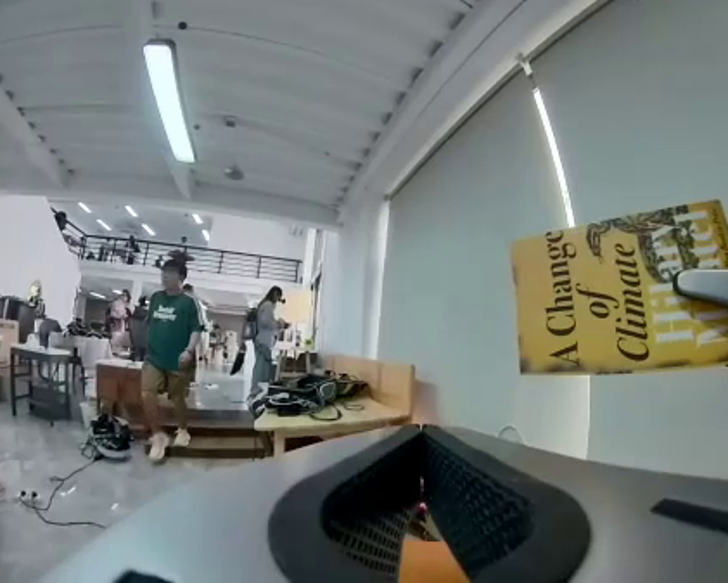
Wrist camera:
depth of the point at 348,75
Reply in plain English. The point at 348,75 is at a depth of 1.52 m.
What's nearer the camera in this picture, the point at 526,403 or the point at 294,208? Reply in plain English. Between the point at 526,403 and the point at 294,208, the one closer to the camera is the point at 526,403.
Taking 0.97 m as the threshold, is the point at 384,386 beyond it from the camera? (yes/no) Yes
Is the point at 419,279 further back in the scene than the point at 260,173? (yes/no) No
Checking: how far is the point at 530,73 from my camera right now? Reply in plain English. From the lens, the point at 530,73 is about 0.93 m away.
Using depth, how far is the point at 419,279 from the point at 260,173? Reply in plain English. Measured point to point, the point at 419,279 and the point at 260,173 are 2.14 m apart.
